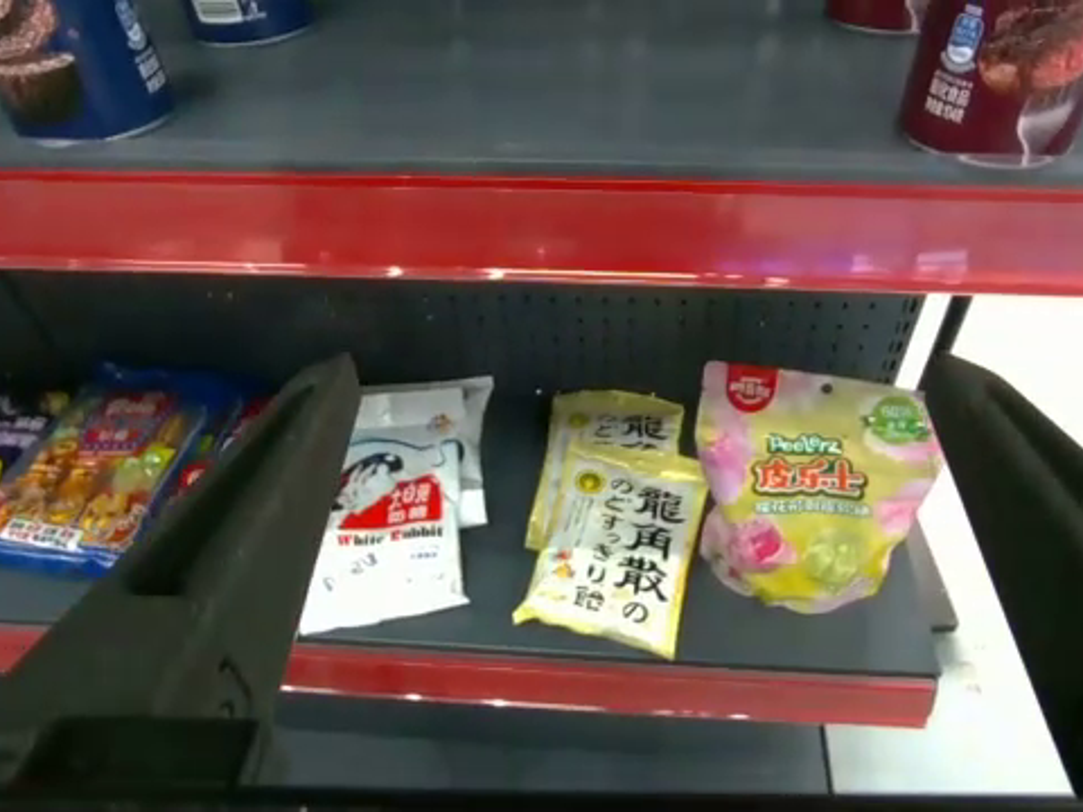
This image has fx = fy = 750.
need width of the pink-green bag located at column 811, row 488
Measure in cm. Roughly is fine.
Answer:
roughly 16 cm
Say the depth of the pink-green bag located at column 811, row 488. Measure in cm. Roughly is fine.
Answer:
Roughly 56 cm.
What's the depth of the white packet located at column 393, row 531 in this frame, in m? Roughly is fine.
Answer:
Approximately 0.64 m.
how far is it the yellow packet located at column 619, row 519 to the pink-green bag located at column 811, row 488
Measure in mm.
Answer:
Looks like 178 mm.
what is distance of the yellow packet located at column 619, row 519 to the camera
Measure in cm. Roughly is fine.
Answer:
Close to 66 cm.
